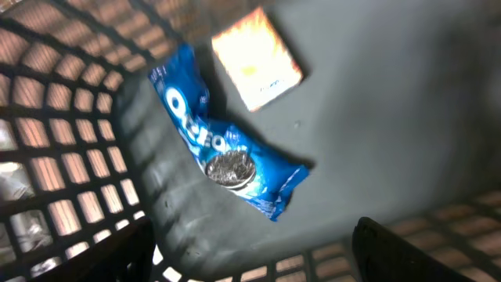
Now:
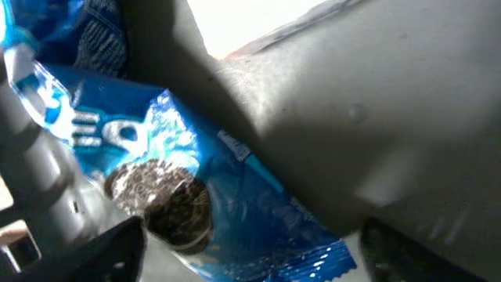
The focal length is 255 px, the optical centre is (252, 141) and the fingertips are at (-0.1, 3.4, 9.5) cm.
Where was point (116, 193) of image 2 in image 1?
[209, 171]
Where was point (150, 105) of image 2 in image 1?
[227, 130]
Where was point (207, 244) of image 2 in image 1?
[254, 178]
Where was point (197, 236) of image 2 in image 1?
[250, 176]
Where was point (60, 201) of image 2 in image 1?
[158, 201]
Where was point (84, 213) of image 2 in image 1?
[171, 206]
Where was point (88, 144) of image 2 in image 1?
[207, 146]
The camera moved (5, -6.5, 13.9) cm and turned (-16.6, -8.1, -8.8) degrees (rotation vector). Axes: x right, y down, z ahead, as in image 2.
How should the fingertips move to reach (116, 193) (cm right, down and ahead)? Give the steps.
Match in image 1: (209, 171)
Lens distortion: small
Corrected for the turn = (209, 171) rotated by (16.6, 8.1, 8.8) degrees = (247, 93)
Parallax in x = 247 - 116 = 131 px
Pixels from centre = 247 - 252 = -5 px
Depth = (focal length * move right - pixels from centre * move ahead) / parallax = (255 * 5 - (-5) * 13.9) / 131 = (1275 - (-69.5)) / 131 = 1344.5 / 131 = 10.3 cm
Right of the camera = (x - centre x) * depth / focal length = (116 - 252) * 10.3 / 255 = -5.5 cm
Down from the camera = (y - centre y) * depth / focal length = (193 - 141) * 10.3 / 255 = 2.1 cm
From the fingertips = (right, down, depth) - fingertips = (-5.5, 2.1, 10.3) - (-0.1, 3.4, 9.5) = (-5.4, -1.3, 0.8) cm
Between the fingers? no
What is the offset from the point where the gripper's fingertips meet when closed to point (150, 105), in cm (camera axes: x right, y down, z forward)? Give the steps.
Match in image 1: (227, 130)
Lens distortion: small
Corrected for the turn = (227, 130) rotated by (16.6, 8.1, 8.8) degrees = (271, 52)
Parallax in x = 271 - 150 = 121 px
Pixels from centre = 271 - 252 = 19 px
Depth = (focal length * move right - pixels from centre * move ahead) / parallax = (255 * 5 - 19 * 13.9) / 121 = (1275 - 264.1) / 121 = 1010.9 / 121 = 8.4 cm
Right of the camera = (x - centre x) * depth / focal length = (150 - 252) * 8.4 / 255 = -3.4 cm
Down from the camera = (y - centre y) * depth / focal length = (105 - 141) * 8.4 / 255 = -1.2 cm
From the fingertips = (right, down, depth) - fingertips = (-3.4, -1.2, 8.4) - (-0.1, 3.4, 9.5) = (-3.3, -4.6, -1.1) cm
Between the fingers? no
